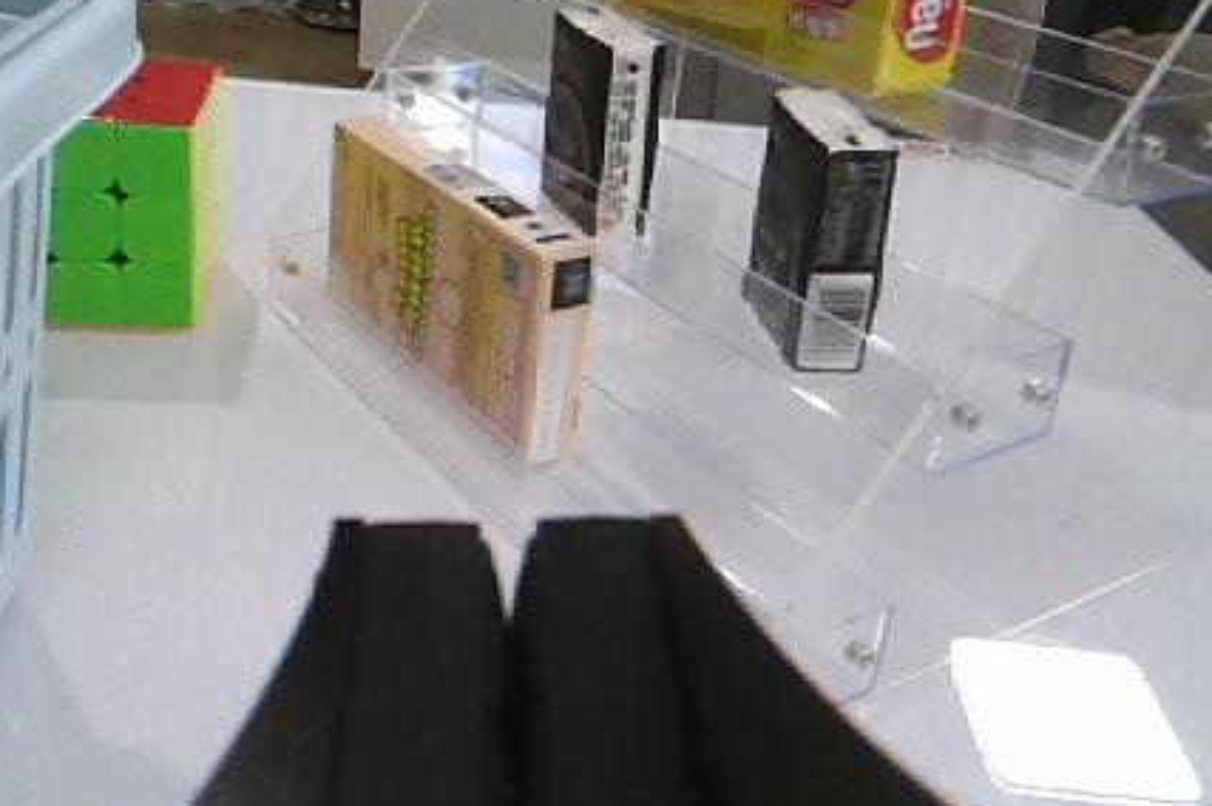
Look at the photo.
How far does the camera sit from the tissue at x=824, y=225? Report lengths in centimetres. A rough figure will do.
41 cm.
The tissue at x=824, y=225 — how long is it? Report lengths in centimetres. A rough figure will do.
8 cm.
